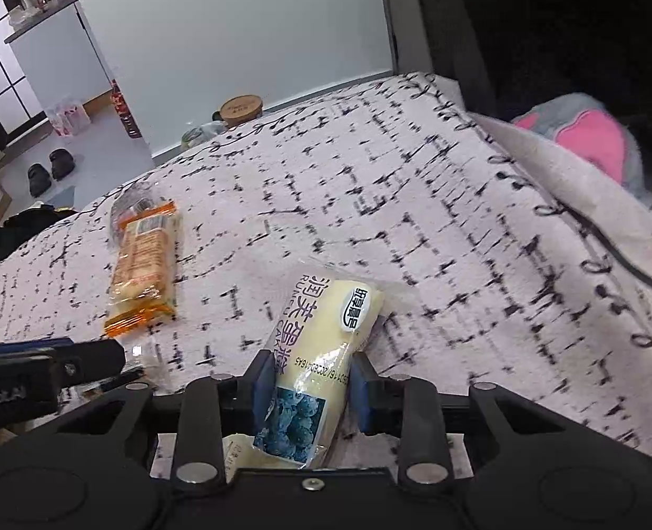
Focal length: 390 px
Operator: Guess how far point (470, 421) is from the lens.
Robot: 84 mm.
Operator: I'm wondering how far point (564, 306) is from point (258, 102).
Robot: 1154 mm.
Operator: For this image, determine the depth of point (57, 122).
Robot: 1843 mm.
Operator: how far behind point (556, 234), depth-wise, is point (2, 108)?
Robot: 1929 mm.
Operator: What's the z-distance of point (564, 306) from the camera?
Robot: 155 mm.
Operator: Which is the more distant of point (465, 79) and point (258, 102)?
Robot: Point (258, 102).
